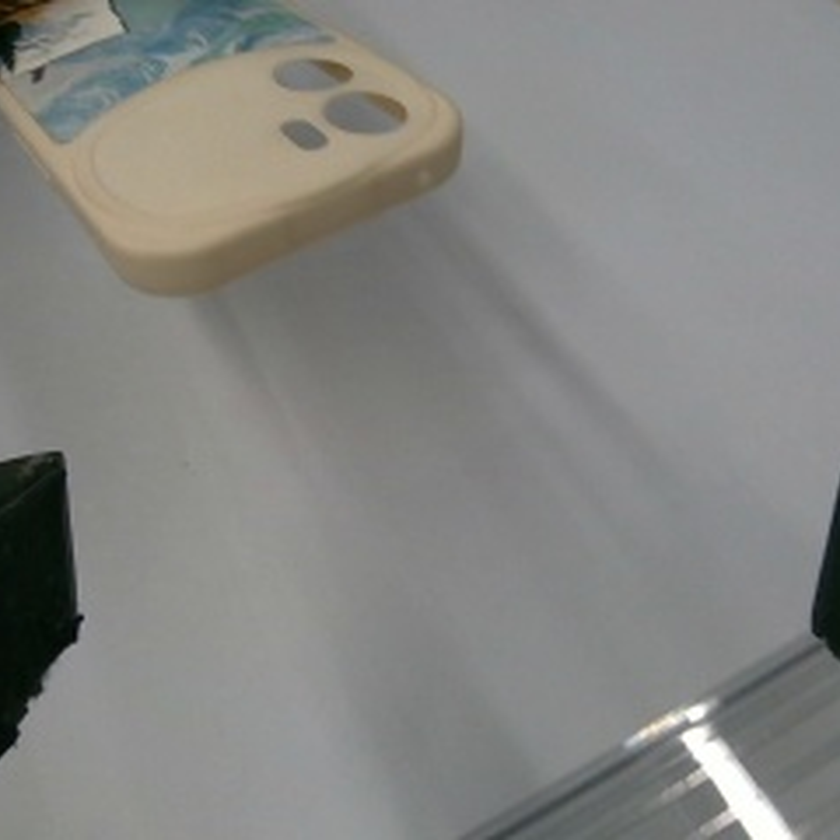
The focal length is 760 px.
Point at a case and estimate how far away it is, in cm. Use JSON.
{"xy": [239, 166], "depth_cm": 15.2}
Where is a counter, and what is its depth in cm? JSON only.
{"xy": [414, 488], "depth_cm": 23.8}
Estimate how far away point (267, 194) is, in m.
0.147
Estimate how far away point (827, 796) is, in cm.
18.0
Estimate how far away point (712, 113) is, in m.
0.329
